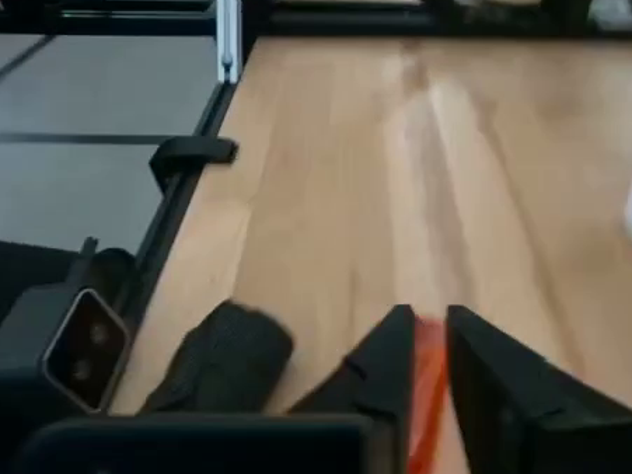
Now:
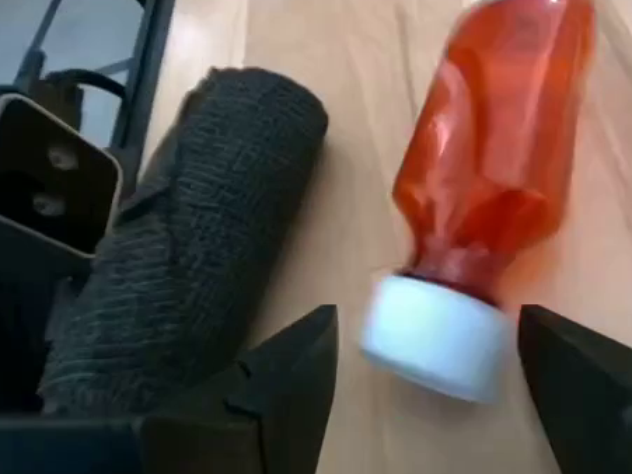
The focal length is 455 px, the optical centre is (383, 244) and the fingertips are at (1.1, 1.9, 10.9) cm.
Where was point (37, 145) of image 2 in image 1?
[87, 325]
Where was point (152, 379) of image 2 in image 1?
out of view
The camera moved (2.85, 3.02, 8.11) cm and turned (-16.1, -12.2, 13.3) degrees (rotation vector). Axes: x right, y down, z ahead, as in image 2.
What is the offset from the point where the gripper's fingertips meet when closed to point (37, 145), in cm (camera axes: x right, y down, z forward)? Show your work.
Match in image 1: (87, 325)
Lens distortion: small
Without the rotation = (87, 325) rotated by (16.1, 12.2, -13.3) degrees = (224, 243)
Disparity in x = 224 - 37 = 187 px
Pixels from centre = 224 - 383 = -159 px
Depth = (focal length * move right - pixels from centre * move ahead) / disparity = (455 * 2.85 - (-159) * 8.11) / 187 = (1296.75 - (-1289.49)) / 187 = 2586.24 / 187 = 13.8 cm
Right of the camera = (x - centre x) * depth / focal length = (37 - 383) * 13.8 / 455 = -10.5 cm
Down from the camera = (y - centre y) * depth / focal length = (145 - 244) * 13.8 / 455 = -3.0 cm
Offset = (right, down, depth) - fingertips = (-10.5, -3.0, 13.8) - (1.1, 1.9, 10.9) = (-11.6, -4.9, 2.9) cm
Between the fingers? no
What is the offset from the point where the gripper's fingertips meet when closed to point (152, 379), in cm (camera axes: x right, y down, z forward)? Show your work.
Match in image 1: out of view, so can't triangulate
Estimated depth ~ 10.3 cm
Right of the camera = (x - centre x) * depth / focal length = (152 - 383) * 10.3 / 455 = -5.2 cm
Down from the camera = (y - centre y) * depth / focal length = (379 - 244) * 10.3 / 455 = 3.1 cm
Offset = (right, down, depth) - fingertips = (-5.2, 3.1, 10.3) - (1.1, 1.9, 10.9) = (-6.3, 1.2, -0.6) cm
Between the fingers? no
